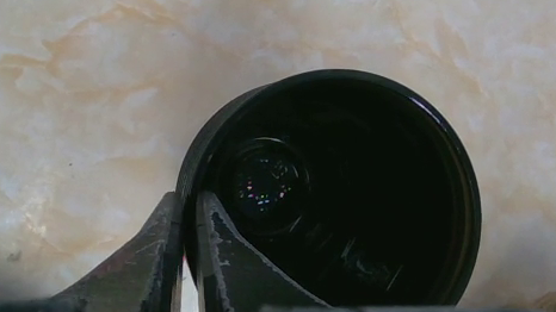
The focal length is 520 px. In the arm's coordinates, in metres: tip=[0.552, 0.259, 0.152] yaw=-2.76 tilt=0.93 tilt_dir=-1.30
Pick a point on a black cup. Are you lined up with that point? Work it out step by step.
Black cup: at (328, 156)
Where the gripper would land if it went straight down: (160, 182)
Offset right in the picture ≈ 0.058 m
Offset up in the picture ≈ 0.013 m
Picture right, in the arm's axes = (cos(yaw), sin(yaw)) = (cos(-2.76), sin(-2.76)) = (-0.928, -0.372)
Picture up, in the arm's axes = (-sin(yaw), cos(yaw)) = (0.372, -0.928)
Move = offset right * picture right + offset up * picture up = 0.058 * (-0.928, -0.372) + 0.013 * (0.372, -0.928) = (-0.049, -0.034) m
Target = tip + move = (0.552, 0.259) + (-0.049, -0.034) = (0.503, 0.225) m
Distance to move = sqrt((-0.049)^2 + (-0.034)^2) = 0.060 m
Lined up (within 0.02 m)? 0.060 >= 0.02, so no
